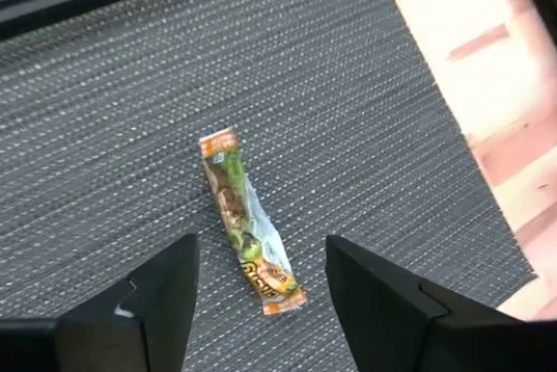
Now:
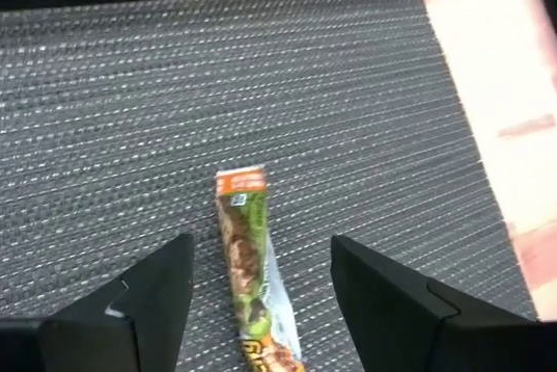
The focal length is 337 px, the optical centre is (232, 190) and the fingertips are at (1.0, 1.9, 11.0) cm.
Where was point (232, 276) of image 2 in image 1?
[223, 218]
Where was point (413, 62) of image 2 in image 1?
[359, 5]
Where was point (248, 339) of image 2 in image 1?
[244, 262]
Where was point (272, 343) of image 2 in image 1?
[264, 262]
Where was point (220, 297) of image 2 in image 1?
[220, 237]
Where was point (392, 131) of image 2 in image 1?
[348, 72]
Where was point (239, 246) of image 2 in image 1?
[224, 194]
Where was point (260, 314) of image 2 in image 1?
[251, 242]
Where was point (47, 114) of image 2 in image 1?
[54, 120]
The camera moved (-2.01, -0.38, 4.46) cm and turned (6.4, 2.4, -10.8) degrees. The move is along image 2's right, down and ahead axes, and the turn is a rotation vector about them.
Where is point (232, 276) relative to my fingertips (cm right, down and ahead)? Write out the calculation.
In image 1: (223, 218)
Lens distortion: small
Without the rotation = (223, 218) rotated by (-6.4, -2.4, 10.8) degrees = (200, 253)
Shift in x = 200 - 232 = -32 px
Pixels from centre = 200 - 232 = -32 px
Depth = (focal length * move right - pixels from centre * move ahead) / shift = (337 * (-2.01) - (-32) * 4.46) / (-32) = (-677.37 - (-142.72)) / (-32) = -534.65 / (-32) = 16.7 cm
Right of the camera = (x - centre x) * depth / focal length = (232 - 232) * 16.7 / 337 = 0.0 cm
Down from the camera = (y - centre y) * depth / focal length = (276 - 190) * 16.7 / 337 = 4.3 cm
From the fingertips = (right, down, depth) - fingertips = (0.0, 4.3, 16.7) - (1.0, 1.9, 11.0) = (-1.0, 2.4, 5.7) cm
Between the fingers? no
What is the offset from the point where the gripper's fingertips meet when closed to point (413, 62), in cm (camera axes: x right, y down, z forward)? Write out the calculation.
In image 1: (359, 5)
Lens distortion: small
Without the rotation = (359, 5) rotated by (-6.4, -2.4, 10.8) degrees = (364, 77)
Shift in x = 364 - 413 = -49 px
Pixels from centre = 364 - 232 = 132 px
Depth = (focal length * move right - pixels from centre * move ahead) / shift = (337 * (-2.01) - 132 * 4.46) / (-49) = (-677.37 - 588.72) / (-49) = -1266.09 / (-49) = 25.8 cm
Right of the camera ~ 14.0 cm
Down from the camera ~ -9.9 cm
From the fingertips = (right, down, depth) - fingertips = (14.0, -9.9, 25.8) - (1.0, 1.9, 11.0) = (13.0, -11.8, 14.8) cm
Between the fingers? no
